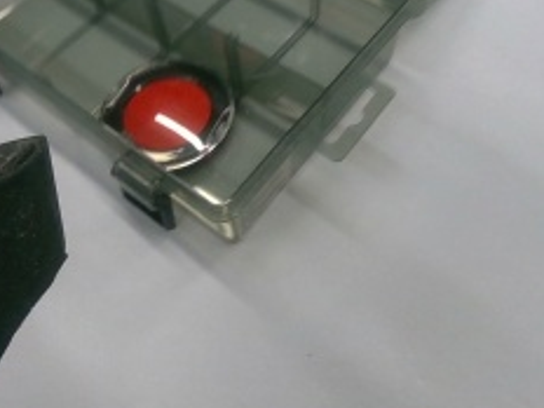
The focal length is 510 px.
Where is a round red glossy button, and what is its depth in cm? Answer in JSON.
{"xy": [167, 109], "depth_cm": 23.6}
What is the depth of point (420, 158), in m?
0.229
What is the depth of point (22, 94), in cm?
25.4
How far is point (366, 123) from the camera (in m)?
0.240
